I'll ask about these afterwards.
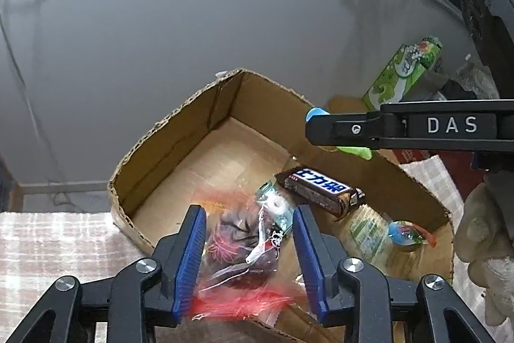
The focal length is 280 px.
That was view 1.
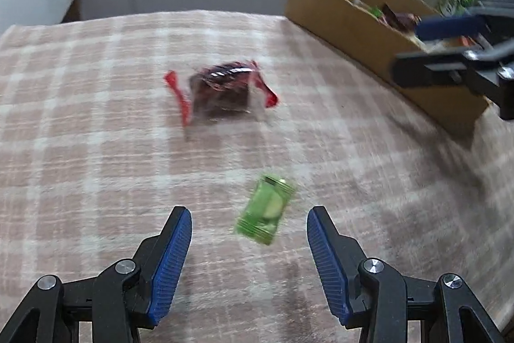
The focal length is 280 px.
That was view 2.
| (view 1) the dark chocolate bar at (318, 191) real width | 27 mm |
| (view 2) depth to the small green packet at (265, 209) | 174 mm |
